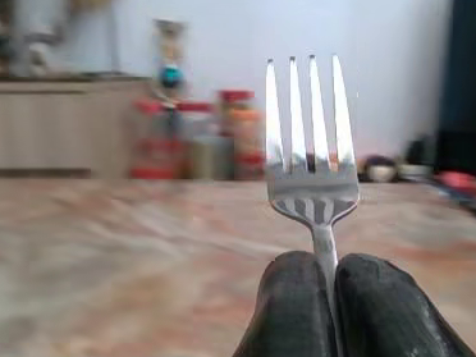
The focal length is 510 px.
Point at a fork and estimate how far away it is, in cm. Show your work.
Pixel: (316, 198)
Endpoints: (268, 185), (356, 174)
Size in the image = √((356 - 268)² + (185 - 174)²) = 89 px
Physical size ≈ 2.3 cm
Depth = focal length · physical size / size in the image = 510 · 2.3 / 89 = 13.2 cm
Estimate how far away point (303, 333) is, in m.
0.068
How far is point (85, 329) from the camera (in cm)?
39.0
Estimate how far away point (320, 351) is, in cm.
6.6
